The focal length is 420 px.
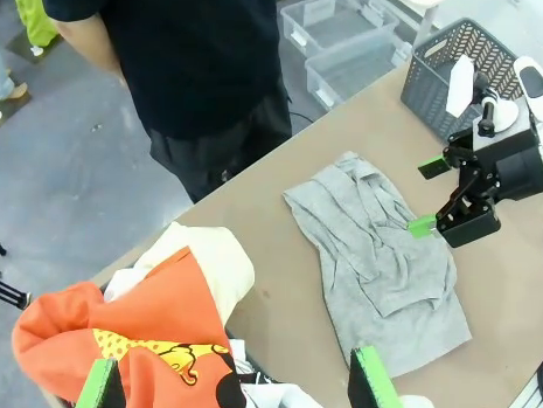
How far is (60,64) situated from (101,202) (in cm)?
91.7

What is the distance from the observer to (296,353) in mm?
587

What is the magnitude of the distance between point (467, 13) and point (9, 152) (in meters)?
2.412

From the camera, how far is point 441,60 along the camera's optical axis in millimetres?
826

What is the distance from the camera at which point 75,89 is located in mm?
1888

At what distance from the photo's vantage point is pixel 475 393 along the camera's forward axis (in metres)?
0.565

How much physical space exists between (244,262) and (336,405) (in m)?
0.248

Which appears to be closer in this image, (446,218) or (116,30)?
(446,218)

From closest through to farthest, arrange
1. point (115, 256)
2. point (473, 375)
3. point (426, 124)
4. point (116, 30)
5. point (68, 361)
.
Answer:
1. point (68, 361)
2. point (473, 375)
3. point (116, 30)
4. point (426, 124)
5. point (115, 256)

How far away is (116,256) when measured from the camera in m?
1.530

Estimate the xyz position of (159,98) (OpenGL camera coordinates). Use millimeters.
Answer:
(-211, 203, -771)

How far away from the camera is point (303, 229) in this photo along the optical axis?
0.663 meters

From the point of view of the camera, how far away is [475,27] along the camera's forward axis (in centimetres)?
75.0

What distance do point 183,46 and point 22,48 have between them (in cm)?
197.6

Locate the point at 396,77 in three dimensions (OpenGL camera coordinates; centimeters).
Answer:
(26.1, 26.1, -82.3)

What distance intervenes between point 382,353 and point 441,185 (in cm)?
32.8

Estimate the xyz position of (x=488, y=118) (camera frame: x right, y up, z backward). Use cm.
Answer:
(19.6, 7.8, -34.1)

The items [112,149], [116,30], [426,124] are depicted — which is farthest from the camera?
[112,149]

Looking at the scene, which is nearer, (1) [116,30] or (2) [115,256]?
(1) [116,30]

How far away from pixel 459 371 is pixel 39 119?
1992 millimetres

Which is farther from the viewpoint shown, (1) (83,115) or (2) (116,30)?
(1) (83,115)

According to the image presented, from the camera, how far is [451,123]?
712 millimetres

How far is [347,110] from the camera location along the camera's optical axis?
777 mm
